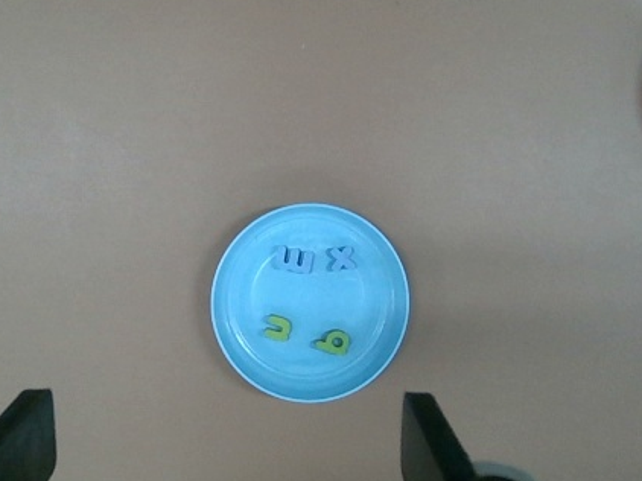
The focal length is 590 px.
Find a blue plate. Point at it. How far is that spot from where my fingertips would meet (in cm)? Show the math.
Where the fingertips would meet: at (228, 425), depth ≈ 16.4 cm
Blue plate: at (309, 283), depth ≈ 61.0 cm
Ahead = object depth - fingertip depth = 61.0 - 16.4 = 44.6 cm
Right of the fingertips ≈ 5.6 cm
Down from the fingertips ≈ 2.1 cm
Total distance = √(ahead² + right² + down²) = √(44.6² + 5.6² + 2.1²) = 45.0 cm
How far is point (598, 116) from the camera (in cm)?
63.7
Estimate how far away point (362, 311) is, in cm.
61.2
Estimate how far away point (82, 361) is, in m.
0.60
